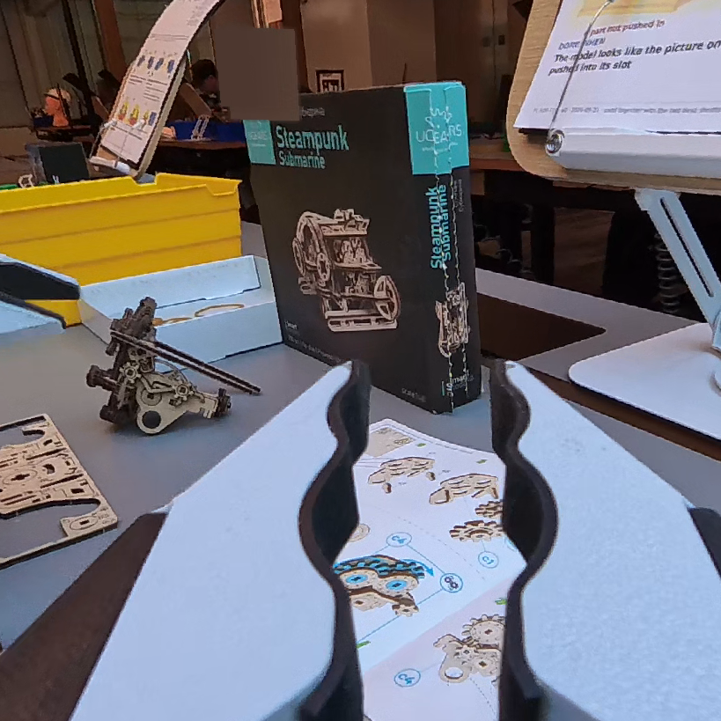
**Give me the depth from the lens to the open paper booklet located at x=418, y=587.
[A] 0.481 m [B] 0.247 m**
[B]

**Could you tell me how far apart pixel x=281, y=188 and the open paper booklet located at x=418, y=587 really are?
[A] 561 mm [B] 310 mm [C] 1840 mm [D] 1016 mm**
[B]

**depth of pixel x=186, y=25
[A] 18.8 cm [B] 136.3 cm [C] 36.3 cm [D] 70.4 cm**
[B]

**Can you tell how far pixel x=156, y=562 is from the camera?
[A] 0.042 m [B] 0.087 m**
[B]

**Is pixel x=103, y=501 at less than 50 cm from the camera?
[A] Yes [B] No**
[A]

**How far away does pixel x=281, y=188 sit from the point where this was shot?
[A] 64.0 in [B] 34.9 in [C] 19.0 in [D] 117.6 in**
[C]

